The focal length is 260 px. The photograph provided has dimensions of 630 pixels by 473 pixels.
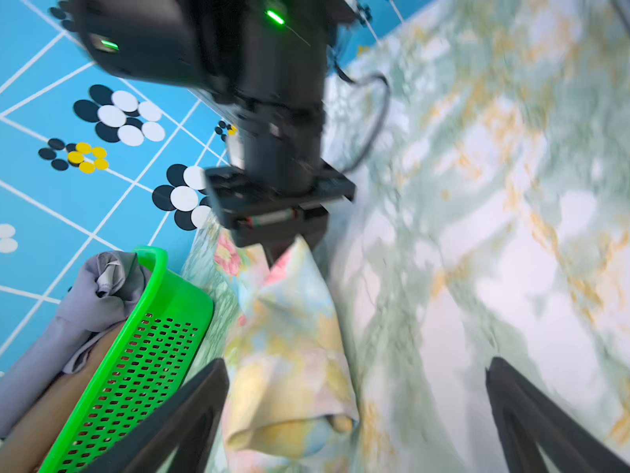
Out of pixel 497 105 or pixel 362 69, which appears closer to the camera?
pixel 497 105

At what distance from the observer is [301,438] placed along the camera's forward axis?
0.516 feet

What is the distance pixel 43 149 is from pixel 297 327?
1.989 ft

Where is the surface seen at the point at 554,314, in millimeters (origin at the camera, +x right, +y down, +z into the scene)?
(127, 39, 126)

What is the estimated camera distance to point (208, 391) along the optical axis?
93mm

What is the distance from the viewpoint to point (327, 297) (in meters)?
0.208

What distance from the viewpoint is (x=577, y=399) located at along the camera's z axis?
0.360ft

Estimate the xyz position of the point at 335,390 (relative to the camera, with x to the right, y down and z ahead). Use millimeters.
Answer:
(14, 89, 170)

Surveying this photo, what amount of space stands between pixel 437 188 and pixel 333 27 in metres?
0.139

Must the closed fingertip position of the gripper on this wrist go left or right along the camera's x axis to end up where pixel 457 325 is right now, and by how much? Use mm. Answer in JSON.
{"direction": "right", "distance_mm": 78}

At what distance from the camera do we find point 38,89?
53.3cm

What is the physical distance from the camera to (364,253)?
0.808ft

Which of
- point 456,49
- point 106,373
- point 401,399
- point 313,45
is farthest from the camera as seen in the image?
point 106,373

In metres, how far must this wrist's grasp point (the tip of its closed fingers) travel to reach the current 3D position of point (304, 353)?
0.086

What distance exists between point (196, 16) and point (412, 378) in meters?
0.227

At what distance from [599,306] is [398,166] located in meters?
0.188

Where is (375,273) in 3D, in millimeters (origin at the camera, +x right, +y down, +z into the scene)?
(54, 30, 227)

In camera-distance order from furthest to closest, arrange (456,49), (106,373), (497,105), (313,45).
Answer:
(106,373) → (456,49) → (497,105) → (313,45)

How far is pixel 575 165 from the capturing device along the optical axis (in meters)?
0.143

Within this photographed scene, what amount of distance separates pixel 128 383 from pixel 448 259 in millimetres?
363

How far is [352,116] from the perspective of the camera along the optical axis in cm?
37.7

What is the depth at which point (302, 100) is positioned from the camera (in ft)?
0.506

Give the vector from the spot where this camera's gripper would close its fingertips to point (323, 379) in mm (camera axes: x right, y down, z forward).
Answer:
(-7, 37, 73)

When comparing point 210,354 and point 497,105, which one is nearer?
point 497,105

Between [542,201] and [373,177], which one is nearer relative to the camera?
[542,201]

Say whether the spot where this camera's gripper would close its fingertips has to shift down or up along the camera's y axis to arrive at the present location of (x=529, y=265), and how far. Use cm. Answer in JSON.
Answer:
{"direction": "up", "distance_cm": 2.9}

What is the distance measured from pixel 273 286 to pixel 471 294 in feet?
0.443
